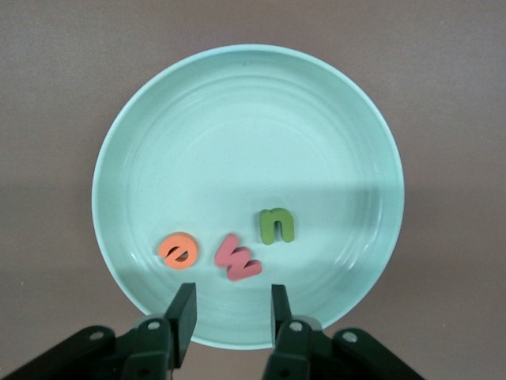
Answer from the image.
Q1. What advance is still needed to bring the fingertips level with the round pale mint-green plate at (241, 131)?
A1. Close to 0.051 m.

Q2. What's the image-vertical offset of the round pale mint-green plate at (241, 131) from the gripper's line in the wrist camera?
A2. You need 0.094 m up.

